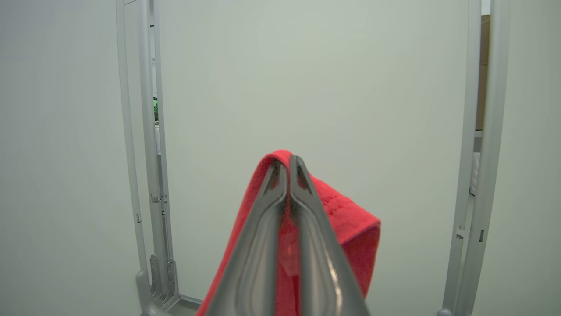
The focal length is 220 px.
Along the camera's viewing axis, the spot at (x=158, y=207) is 0.84 metres out.
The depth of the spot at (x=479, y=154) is 0.54 metres.
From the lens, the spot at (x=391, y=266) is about 0.63 metres away.
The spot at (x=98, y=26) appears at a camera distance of 0.61 metres.
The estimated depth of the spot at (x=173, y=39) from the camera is 0.76 metres.
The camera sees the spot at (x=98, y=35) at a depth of 0.61 metres.
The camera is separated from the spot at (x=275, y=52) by 0.66 metres.
